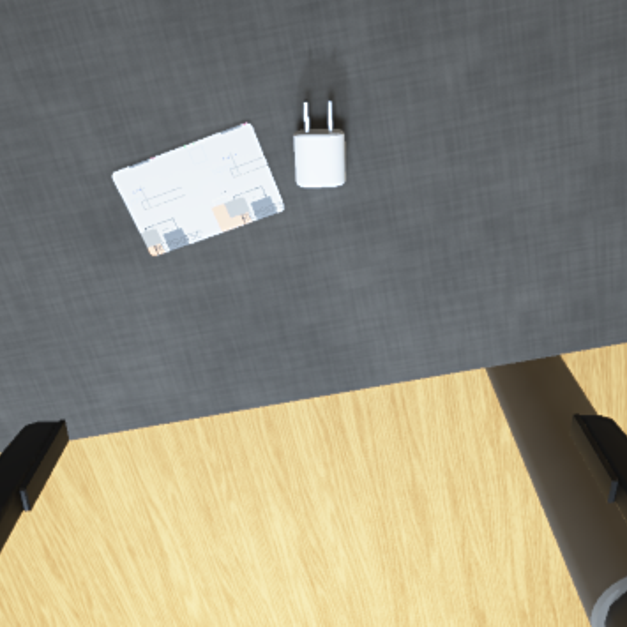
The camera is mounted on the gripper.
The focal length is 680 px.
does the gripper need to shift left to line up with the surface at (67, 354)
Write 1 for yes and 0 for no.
1

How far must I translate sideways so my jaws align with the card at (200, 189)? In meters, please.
0.07 meters to the left, roughly.

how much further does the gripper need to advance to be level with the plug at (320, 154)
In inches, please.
Looks like 11 inches.

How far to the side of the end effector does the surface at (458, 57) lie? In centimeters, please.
Just about 7 centimeters to the right.

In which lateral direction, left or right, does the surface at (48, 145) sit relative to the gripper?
left

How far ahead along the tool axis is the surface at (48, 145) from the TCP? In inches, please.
I'd say 11 inches.

